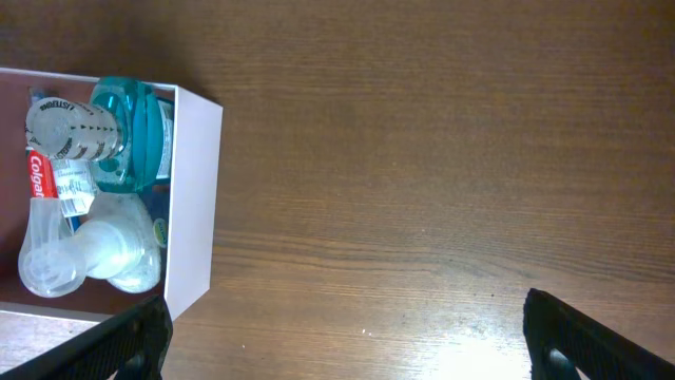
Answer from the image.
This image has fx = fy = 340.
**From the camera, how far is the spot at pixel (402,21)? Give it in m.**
Maybe 0.333 meters.

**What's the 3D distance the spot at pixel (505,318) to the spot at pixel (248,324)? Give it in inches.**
~10.5 inches

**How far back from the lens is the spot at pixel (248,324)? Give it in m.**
About 0.361 meters from the camera.

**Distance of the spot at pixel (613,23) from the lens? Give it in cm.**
That's 32.6 centimeters.

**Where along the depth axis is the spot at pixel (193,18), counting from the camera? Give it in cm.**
34.1 centimeters or so.

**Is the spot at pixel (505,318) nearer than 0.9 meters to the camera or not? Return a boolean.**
True

